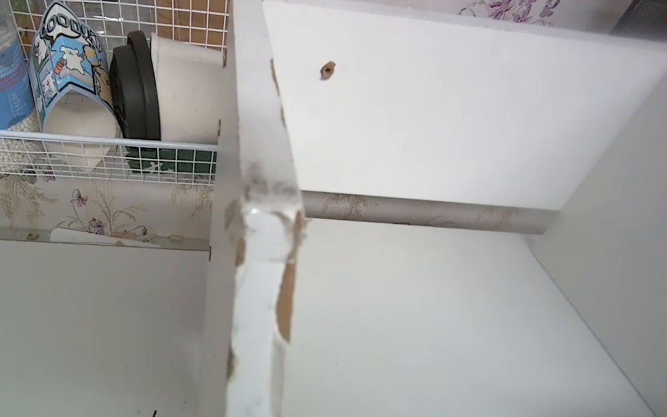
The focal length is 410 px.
How far back from the point at (596, 72) is the point at (92, 221) along the optical axis? Answer in meters. 0.305 m.
Measure how far the point at (596, 72) and the point at (369, 407) are from each other. Answer in meters. 0.159 m.
What's the camera depth reading for the point at (369, 407)? Answer in meters. 0.164 m.
What's the distance from my viewpoint to the point at (378, 370)? Answer in meters. 0.176 m.
If you stretched a string from the point at (246, 268) straight to the point at (378, 370), how long would it be? Answer in meters. 0.129 m.
If you measured from the camera, would the point at (246, 268) or the point at (99, 397) be closer? The point at (246, 268).
In this picture, how far from the camera is the point at (476, 352)? Answer in meters. 0.197 m.
Could you tell me how far apart the point at (92, 221) and the point at (99, 397) really are? Answer in meters. 0.236 m.
